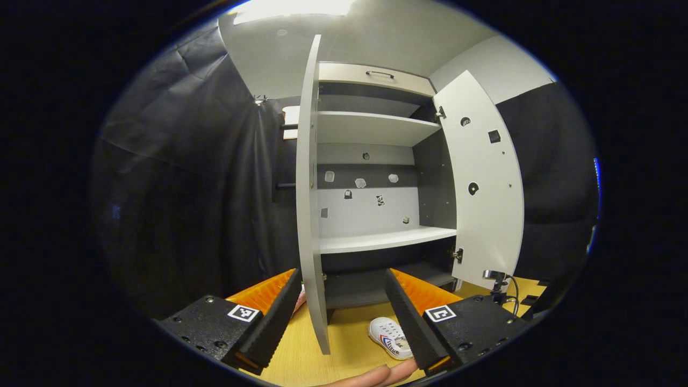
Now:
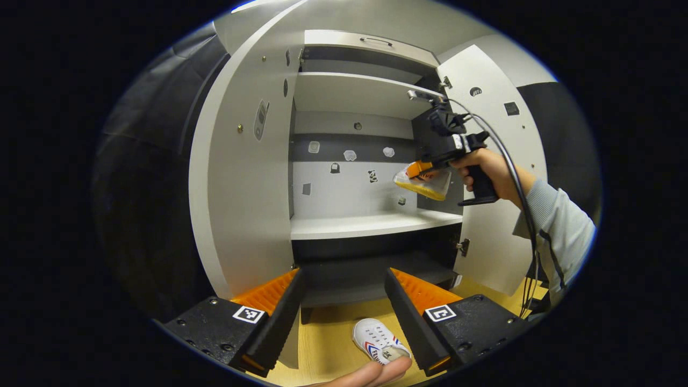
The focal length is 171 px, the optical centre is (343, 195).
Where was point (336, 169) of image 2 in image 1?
[349, 195]
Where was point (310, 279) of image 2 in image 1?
[332, 286]
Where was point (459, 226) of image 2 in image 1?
[454, 238]
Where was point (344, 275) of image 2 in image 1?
[360, 284]
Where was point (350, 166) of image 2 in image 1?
[360, 192]
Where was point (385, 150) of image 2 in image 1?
[390, 177]
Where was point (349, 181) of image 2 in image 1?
[360, 205]
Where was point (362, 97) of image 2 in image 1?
[369, 131]
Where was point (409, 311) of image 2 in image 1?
on the gripper
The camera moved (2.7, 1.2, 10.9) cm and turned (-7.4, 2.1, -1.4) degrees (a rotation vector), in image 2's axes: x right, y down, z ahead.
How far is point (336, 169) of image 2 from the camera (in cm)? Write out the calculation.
In image 1: (349, 195)
Lens distortion: small
Without the rotation = (349, 195) rotated by (7.4, -2.1, 1.4) degrees = (343, 173)
Shift in x = 343 - 336 = 7 px, too small to triangulate
Depth by eye ≈ 64.7 cm
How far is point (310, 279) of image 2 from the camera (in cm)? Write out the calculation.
In image 1: (332, 286)
Lens distortion: too large to triangulate
Depth by eye ≈ 44.1 cm
